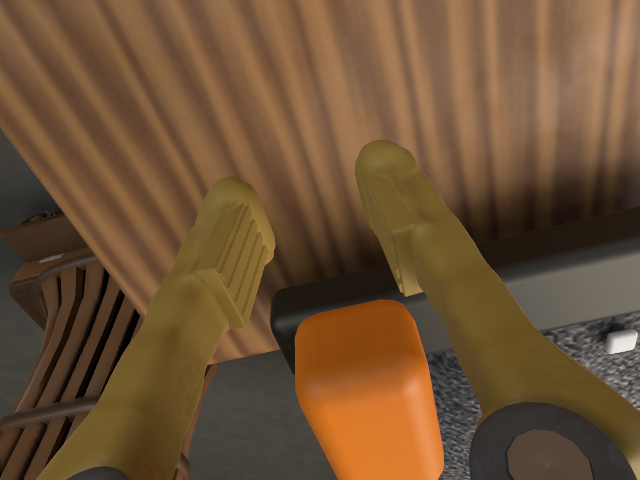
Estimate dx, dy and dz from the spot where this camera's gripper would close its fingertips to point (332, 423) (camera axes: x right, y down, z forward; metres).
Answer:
(0.007, 0.077, 0.019)

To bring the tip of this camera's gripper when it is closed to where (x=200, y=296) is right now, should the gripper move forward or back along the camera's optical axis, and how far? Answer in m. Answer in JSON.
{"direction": "back", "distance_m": 0.033}

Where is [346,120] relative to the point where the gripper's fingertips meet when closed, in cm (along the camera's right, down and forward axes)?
(1.4, -4.1, 5.6)

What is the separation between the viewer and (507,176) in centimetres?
21.2

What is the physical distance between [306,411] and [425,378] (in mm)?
44

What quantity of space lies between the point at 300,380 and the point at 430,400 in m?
0.05

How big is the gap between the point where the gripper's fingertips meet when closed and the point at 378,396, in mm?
70

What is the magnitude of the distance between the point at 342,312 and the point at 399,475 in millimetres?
74

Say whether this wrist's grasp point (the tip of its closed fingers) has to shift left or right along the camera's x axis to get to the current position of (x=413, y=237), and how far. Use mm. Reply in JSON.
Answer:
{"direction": "right", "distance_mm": 23}

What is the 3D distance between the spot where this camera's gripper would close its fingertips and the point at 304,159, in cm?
7.1

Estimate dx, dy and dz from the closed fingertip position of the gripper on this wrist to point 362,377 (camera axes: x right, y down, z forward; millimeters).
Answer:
(17, 59, 12)

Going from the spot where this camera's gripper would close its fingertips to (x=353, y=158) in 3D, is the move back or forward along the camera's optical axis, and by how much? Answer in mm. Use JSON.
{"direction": "forward", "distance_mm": 67}

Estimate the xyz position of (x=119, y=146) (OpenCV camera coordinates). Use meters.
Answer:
(-0.090, -0.042, 0.193)

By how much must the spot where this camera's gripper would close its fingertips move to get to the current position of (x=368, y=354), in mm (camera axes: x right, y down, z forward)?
(19, 52, 16)

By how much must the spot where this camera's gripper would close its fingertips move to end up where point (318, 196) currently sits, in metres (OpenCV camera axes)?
(0.002, -0.010, 0.079)

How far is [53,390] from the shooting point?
63.6cm

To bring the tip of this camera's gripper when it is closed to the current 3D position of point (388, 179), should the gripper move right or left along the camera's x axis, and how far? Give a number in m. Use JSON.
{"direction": "right", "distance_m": 0.020}

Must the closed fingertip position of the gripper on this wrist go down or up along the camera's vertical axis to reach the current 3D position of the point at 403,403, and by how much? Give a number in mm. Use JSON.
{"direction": "down", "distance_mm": 68}

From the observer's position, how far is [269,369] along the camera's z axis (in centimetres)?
140.2

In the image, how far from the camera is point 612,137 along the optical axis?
0.20 m
